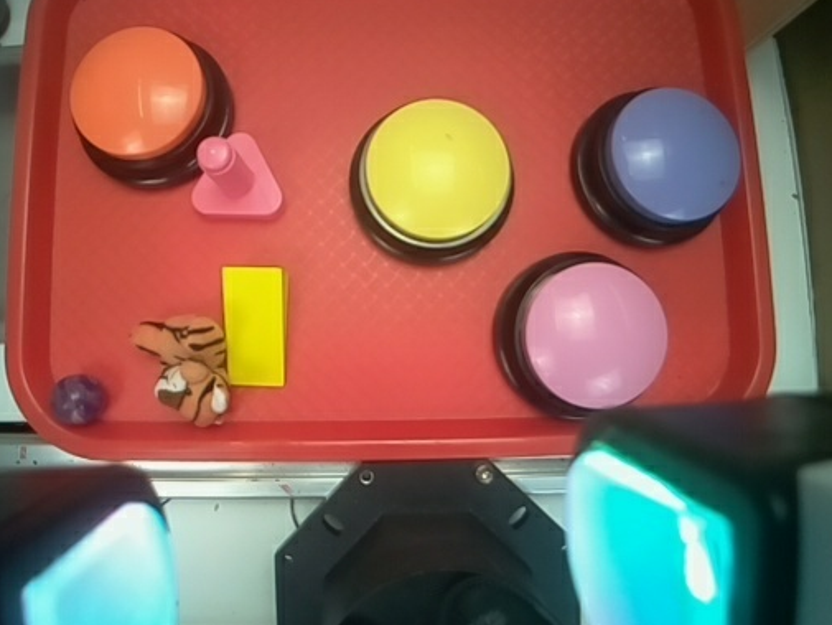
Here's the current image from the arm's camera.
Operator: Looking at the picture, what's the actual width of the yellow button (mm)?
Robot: ~74mm.
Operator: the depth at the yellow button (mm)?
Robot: ~264mm.
